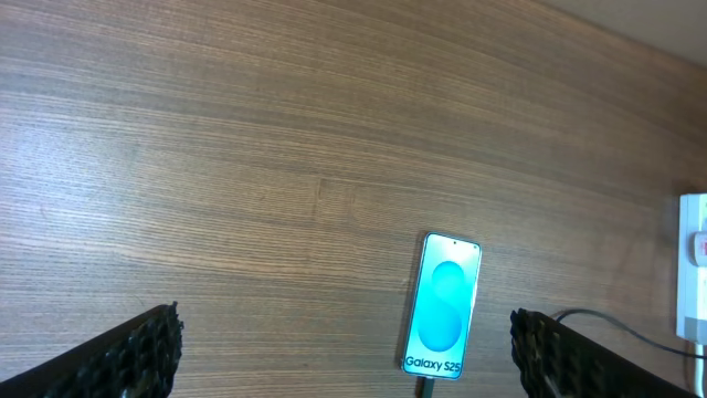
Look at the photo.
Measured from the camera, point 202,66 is 34 cm away.
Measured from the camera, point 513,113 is 44 cm away.
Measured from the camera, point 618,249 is 48 cm away.
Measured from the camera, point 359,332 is 36 cm away.
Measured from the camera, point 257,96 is 35 cm away.
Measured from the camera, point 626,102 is 51 cm away.
